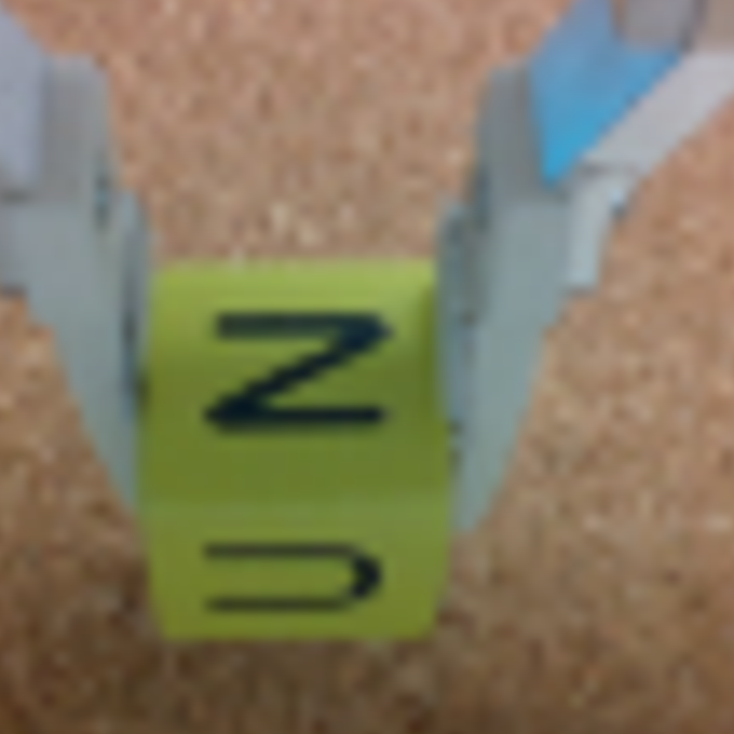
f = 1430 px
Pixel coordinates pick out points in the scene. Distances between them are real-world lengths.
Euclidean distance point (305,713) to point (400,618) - 1.9 cm
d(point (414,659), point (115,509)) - 5.1 cm
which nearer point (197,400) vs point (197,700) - point (197,400)
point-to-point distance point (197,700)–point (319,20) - 15.4 cm
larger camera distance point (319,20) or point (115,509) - point (319,20)
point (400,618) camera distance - 20.8 cm
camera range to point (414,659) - 21.2 cm
